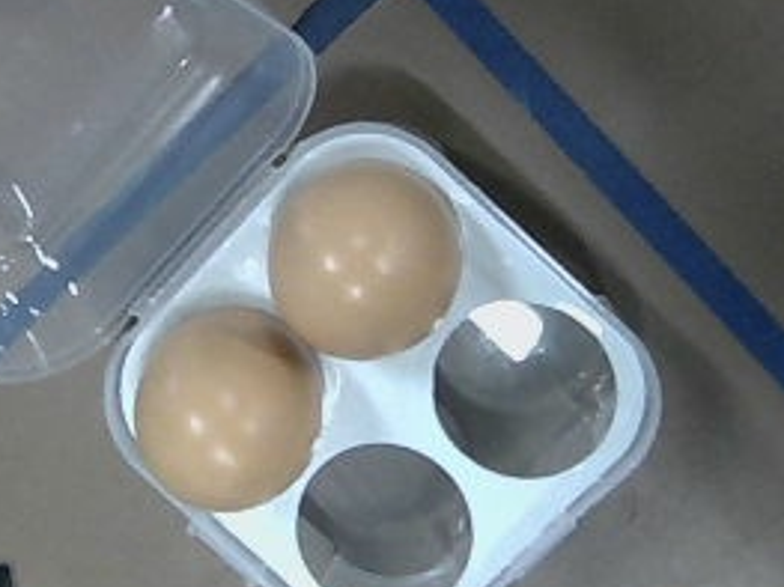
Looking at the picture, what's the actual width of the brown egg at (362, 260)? roughly 4.1 centimeters
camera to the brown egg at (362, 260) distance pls roughly 28.5 centimeters
